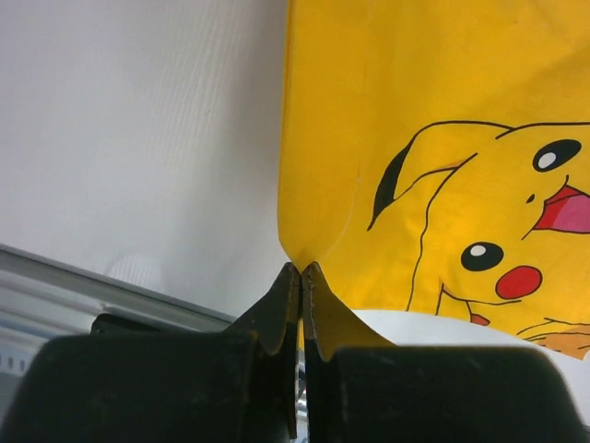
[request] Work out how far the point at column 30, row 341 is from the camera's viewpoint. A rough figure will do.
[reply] Around 0.34 metres.
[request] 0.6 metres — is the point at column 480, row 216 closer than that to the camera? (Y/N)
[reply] Y.
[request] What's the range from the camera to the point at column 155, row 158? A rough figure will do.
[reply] Around 0.25 metres.
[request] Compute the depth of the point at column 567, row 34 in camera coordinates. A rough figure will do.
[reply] Around 0.19 metres.
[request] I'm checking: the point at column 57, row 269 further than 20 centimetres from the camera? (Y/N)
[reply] Y.
